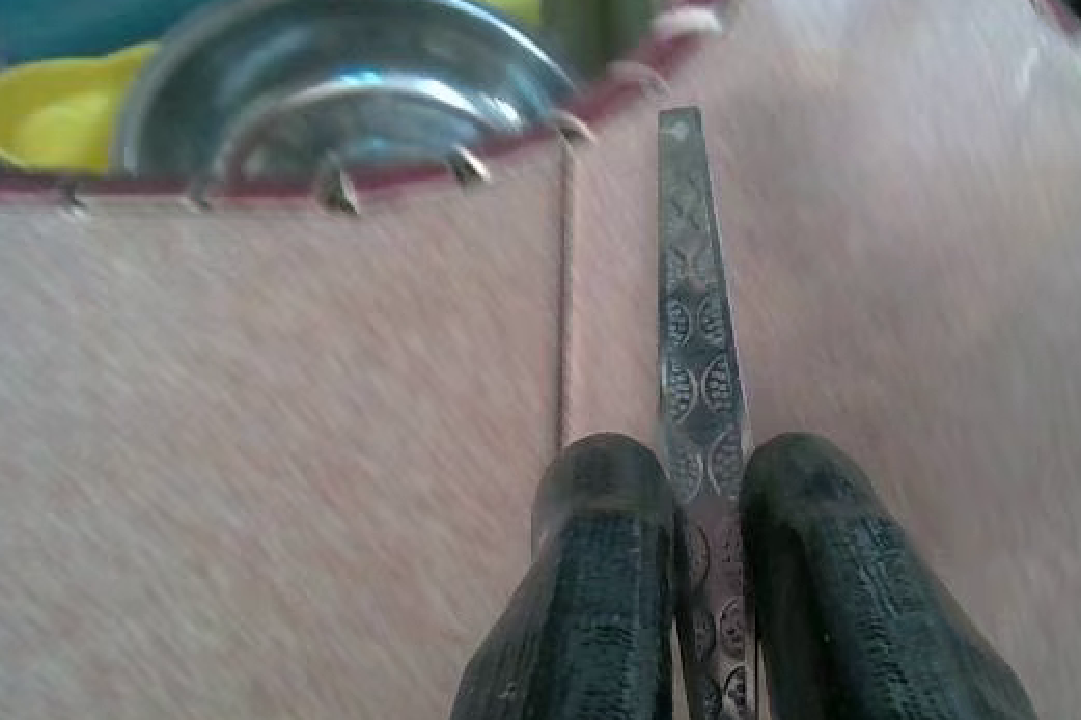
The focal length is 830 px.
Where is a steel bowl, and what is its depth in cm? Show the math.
Location: (303, 79)
Edges: (125, 104), (541, 47)
Apparent size = sqrt((541 - 125)^2 + (104 - 47)^2) = 420 px
Real size ≈ 12.5 cm
Depth = focal length * real size / apparent size = 830 * 12.5 / 420 = 24.7 cm
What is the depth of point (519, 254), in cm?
12.9
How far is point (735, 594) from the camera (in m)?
0.092
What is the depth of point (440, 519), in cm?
10.6
